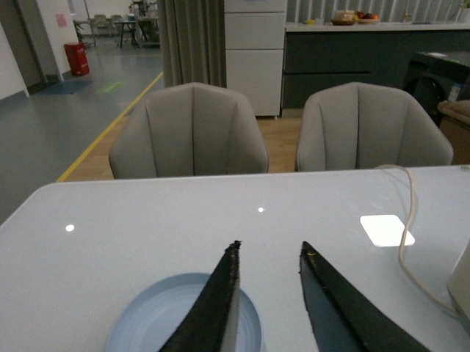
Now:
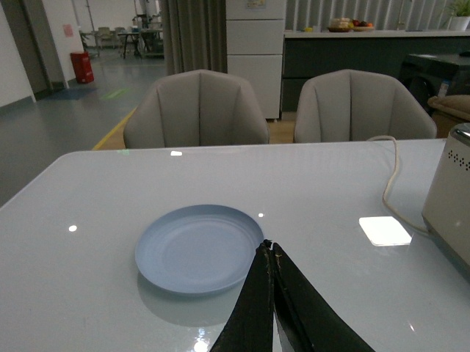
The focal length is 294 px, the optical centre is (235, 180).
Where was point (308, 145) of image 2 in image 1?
[311, 174]
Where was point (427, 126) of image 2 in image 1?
[443, 149]
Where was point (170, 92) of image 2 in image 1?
[161, 108]
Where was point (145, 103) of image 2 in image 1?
[133, 121]
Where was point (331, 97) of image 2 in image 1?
[337, 115]
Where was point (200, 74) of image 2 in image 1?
[193, 88]
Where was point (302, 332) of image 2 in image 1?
on the gripper
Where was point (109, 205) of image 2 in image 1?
[85, 263]
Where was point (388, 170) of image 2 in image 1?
[402, 212]
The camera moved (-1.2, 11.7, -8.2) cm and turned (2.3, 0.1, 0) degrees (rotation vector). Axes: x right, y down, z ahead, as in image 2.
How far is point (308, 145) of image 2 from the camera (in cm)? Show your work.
Match in image 1: (311, 174)
Lens distortion: small
With the camera's turn undone = (311, 174) rotated by (-2.3, -0.1, 0) degrees = (310, 186)
Disparity in y = 186 − 145 = 41 px
Pixels from centre = 186 − 180 = 6 px
Depth = (focal length × move down − pixels from centre × move ahead) ÷ disparity = (294 × 11.7 − 6 × (-8.2)) ÷ 41 = (3439.8 − (-49.2)) ÷ 41 = 3489 ÷ 41 = 85.1 cm
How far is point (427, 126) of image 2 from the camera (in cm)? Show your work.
Match in image 1: (443, 149)
Lens distortion: small
With the camera's turn undone = (443, 149) rotated by (-2.3, -0.1, 0) degrees = (442, 161)
Disparity in y = 161 − 126 = 35 px
Pixels from centre = 161 − 180 = -19 px
Depth = (focal length × move down − pixels from centre × move ahead) ÷ disparity = (294 × 11.7 − (-19) × (-8.2)) ÷ 35 = (3439.8 − 155.8) ÷ 35 = 3284 ÷ 35 = 93.8 cm
